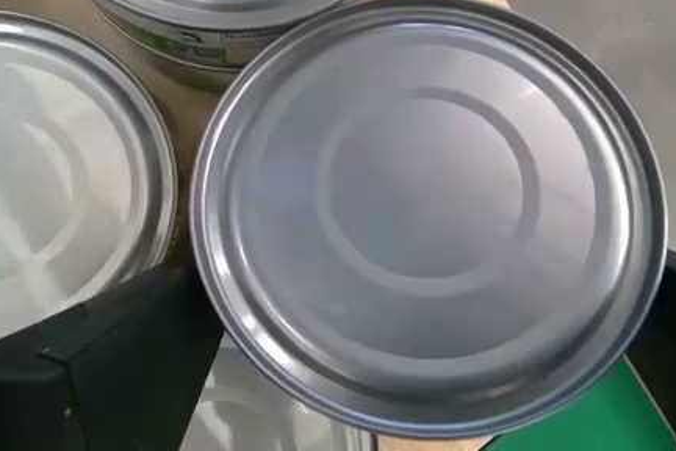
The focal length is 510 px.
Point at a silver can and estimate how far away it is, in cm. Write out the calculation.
Position in the image: (424, 207)
Edges: (191, 216), (664, 216)
Apparent size = 664 - 191 = 473 px
Physical size ≈ 8.7 cm
Depth = focal length · physical size / apparent size = 510 · 8.7 / 473 = 9.4 cm
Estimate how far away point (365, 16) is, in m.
0.10
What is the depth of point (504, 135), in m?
0.10
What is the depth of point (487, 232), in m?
0.10
